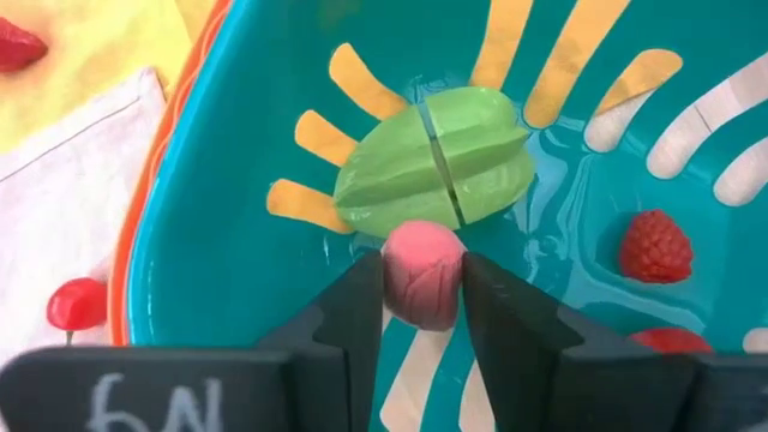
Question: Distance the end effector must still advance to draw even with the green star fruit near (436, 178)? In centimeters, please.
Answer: 4.1 cm.

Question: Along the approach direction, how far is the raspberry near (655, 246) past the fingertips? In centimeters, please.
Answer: 3.8 cm.

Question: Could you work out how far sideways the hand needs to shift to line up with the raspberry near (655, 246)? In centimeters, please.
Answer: Right by 9.3 cm.

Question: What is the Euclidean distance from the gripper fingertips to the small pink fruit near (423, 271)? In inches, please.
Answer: 0.3 in.

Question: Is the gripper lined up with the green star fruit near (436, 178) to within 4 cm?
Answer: Yes.

